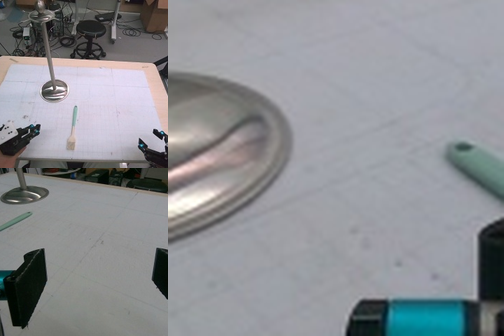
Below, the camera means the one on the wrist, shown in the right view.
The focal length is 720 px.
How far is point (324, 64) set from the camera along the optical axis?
402 millimetres

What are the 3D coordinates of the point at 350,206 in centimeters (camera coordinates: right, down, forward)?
(0.7, 1.5, 28.8)

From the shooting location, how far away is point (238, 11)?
1.538ft

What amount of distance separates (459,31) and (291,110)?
0.135 metres

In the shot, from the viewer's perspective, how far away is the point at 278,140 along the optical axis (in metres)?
0.331

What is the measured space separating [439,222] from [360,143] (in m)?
0.068

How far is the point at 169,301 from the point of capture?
9.78 inches

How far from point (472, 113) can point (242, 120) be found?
10.8 cm

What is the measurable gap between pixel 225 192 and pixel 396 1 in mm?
235

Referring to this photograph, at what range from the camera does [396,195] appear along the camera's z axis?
292mm

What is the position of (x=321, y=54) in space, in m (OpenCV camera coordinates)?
(-0.006, -0.062, 0.413)

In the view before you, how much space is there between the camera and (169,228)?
27.8 centimetres

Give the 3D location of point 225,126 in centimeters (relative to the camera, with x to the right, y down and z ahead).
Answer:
(-4.7, -1.7, 33.4)

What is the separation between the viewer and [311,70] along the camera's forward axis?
39.4cm

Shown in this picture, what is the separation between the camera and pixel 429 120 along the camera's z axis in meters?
0.344

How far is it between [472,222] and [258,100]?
0.134 meters

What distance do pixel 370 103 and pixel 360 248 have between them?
114 mm

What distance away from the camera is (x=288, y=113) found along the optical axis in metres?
0.355
